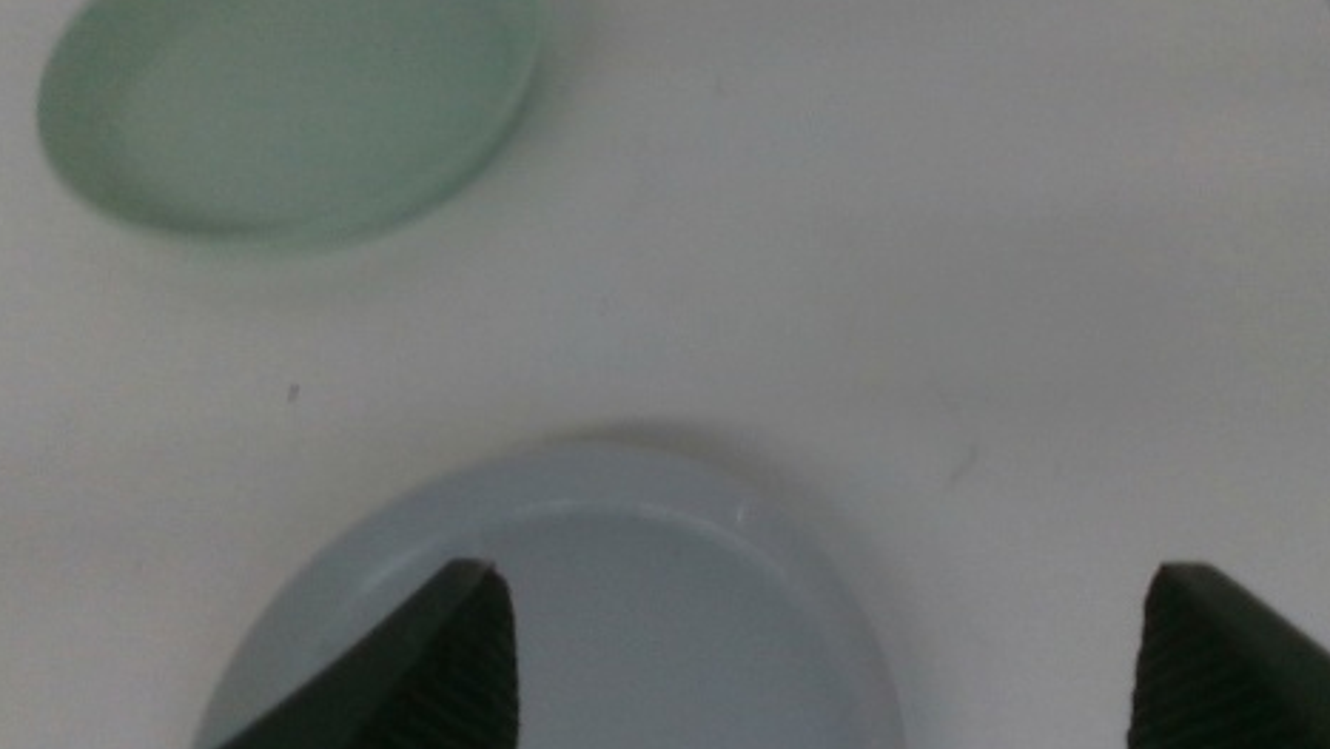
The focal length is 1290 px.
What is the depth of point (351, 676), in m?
0.09
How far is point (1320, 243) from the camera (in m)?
0.43
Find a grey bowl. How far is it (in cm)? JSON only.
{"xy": [573, 630], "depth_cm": 36.9}
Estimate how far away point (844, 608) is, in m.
0.36
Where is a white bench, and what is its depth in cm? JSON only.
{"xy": [986, 166], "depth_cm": 45.8}
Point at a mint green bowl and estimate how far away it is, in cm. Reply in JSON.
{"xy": [291, 66], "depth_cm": 50.9}
